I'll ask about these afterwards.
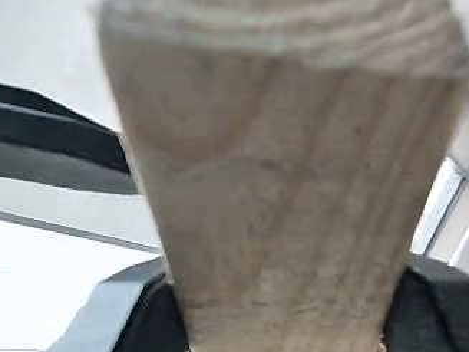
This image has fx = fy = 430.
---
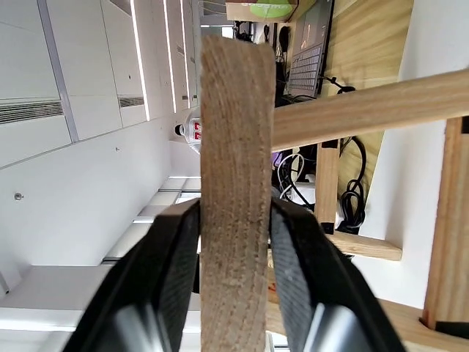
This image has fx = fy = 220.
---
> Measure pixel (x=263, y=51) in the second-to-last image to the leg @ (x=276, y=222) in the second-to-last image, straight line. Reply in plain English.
I'd say 2.6 cm.
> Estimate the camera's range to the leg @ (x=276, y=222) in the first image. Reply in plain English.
The camera is 6.9 cm from the leg @ (x=276, y=222) in the first image.
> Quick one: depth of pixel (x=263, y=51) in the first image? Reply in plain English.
5.5 cm or so.
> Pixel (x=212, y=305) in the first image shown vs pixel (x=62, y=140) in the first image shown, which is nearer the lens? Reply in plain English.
Pixel (x=212, y=305) in the first image shown, it seems.
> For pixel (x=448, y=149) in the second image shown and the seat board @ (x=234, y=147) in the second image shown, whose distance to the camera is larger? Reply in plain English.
Pixel (x=448, y=149) in the second image shown is further.
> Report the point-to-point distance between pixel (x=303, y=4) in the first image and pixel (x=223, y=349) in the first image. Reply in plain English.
Estimated: 6.6 cm.
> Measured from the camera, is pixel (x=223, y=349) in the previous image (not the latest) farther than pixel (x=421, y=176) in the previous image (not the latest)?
Yes.
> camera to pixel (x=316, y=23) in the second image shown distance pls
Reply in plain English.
Approximately 61.6 cm.
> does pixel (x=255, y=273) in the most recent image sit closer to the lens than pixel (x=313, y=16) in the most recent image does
Yes.
